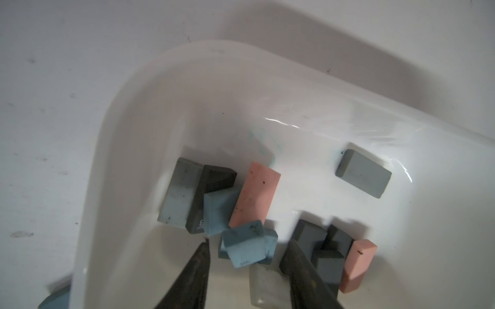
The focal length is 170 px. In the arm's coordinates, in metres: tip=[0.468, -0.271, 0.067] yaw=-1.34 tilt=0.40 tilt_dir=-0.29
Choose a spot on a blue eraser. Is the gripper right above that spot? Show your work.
Blue eraser: pixel (219, 201)
Spot straight below the gripper: (242, 236)
Gap right in the picture ≈ -0.013 m
Gap up in the picture ≈ 0.016 m
Picture right, in the arm's axes = (cos(yaw), sin(yaw)) = (cos(-1.34), sin(-1.34)) = (0.229, -0.973)
Picture up, in the arm's axes = (-sin(yaw), cos(yaw)) = (0.973, 0.229)
Move = gap right × picture right + gap up × picture up = -0.013 × (0.229, -0.973) + 0.016 × (0.973, 0.229) = (0.013, 0.016) m
Target = tip + move = (0.468, -0.271) + (0.013, 0.016) = (0.481, -0.255) m
Length of the move = √(0.013² + 0.016²) = 0.021 m
Lined up (within 0.02 m)? 0.021 ≥ 0.02, so no
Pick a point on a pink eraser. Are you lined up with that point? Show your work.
Pink eraser: pixel (258, 189)
Spot straight below the gripper: (242, 236)
Gap right in the picture ≈ 0.014 m
Gap up in the picture ≈ 0.023 m
Picture right, in the arm's axes = (cos(yaw), sin(yaw)) = (cos(-1.34), sin(-1.34)) = (0.229, -0.973)
Picture up, in the arm's axes = (-sin(yaw), cos(yaw)) = (0.973, 0.229)
Move = gap right × picture right + gap up × picture up = 0.014 × (0.229, -0.973) + 0.023 × (0.973, 0.229) = (0.026, -0.008) m
Target = tip + move = (0.468, -0.271) + (0.026, -0.008) = (0.494, -0.279) m
Length of the move = √(0.026² + (-0.008)²) = 0.027 m
Lined up (within 0.02 m)? 0.027 ≥ 0.02, so no
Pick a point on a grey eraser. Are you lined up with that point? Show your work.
Grey eraser: pixel (358, 170)
Spot straight below the gripper: (242, 236)
Gap right in the picture ≈ 0.102 m
Gap up in the picture ≈ 0.028 m
Picture right, in the arm's axes = (cos(yaw), sin(yaw)) = (cos(-1.34), sin(-1.34)) = (0.229, -0.973)
Picture up, in the arm's axes = (-sin(yaw), cos(yaw)) = (0.973, 0.229)
Move = gap right × picture right + gap up × picture up = 0.102 × (0.229, -0.973) + 0.028 × (0.973, 0.229) = (0.051, -0.093) m
Target = tip + move = (0.468, -0.271) + (0.051, -0.093) = (0.519, -0.364) m
Length of the move = √(0.051² + (-0.093)²) = 0.106 m
Lined up (within 0.02 m)? 0.106 ≥ 0.02, so no
